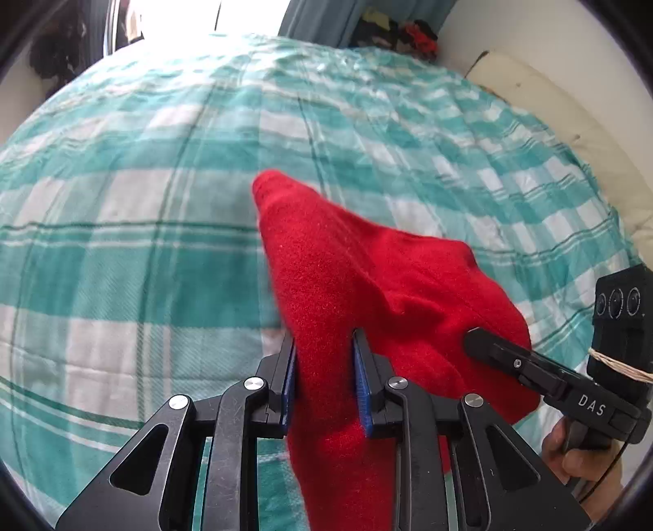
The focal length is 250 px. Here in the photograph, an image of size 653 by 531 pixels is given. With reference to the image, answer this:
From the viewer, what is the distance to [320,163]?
32.4 centimetres

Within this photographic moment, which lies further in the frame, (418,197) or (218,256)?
(418,197)

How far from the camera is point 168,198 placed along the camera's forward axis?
0.22 metres

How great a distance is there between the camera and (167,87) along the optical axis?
0.34 metres

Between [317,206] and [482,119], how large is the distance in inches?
35.87

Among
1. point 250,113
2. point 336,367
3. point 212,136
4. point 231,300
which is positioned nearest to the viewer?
point 336,367

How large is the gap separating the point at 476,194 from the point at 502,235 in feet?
0.35

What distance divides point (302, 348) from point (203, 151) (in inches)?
10.94

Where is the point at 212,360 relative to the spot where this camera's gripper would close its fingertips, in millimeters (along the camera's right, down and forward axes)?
(-80, 31, 31)

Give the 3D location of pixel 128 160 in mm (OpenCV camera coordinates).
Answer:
(-242, -136, 221)

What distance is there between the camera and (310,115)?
399 millimetres

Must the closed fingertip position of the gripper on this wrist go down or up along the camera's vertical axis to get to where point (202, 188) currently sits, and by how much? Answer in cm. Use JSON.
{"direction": "up", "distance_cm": 12.1}

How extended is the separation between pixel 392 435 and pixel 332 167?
0.33 metres

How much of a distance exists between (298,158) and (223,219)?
5.81 inches

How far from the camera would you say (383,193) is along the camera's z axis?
33.9 cm

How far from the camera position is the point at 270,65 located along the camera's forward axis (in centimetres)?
50.7

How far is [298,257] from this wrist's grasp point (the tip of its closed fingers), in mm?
43

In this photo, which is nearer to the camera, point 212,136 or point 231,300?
point 231,300

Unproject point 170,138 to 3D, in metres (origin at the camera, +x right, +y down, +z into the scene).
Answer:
(-0.205, -0.177, 0.259)

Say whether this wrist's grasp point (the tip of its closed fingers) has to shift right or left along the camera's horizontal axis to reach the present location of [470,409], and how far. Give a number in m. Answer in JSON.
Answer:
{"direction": "right", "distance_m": 0.044}

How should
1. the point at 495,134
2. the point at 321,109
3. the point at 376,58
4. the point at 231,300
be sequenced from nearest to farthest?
the point at 231,300 → the point at 321,109 → the point at 495,134 → the point at 376,58

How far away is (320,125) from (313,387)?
41.7 centimetres

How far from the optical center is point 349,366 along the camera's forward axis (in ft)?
0.34

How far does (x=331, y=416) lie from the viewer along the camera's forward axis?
0.301 ft

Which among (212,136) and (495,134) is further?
(495,134)

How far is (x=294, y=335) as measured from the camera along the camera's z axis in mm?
110

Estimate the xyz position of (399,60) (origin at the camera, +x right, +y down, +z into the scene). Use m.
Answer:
(0.392, -1.084, 0.924)
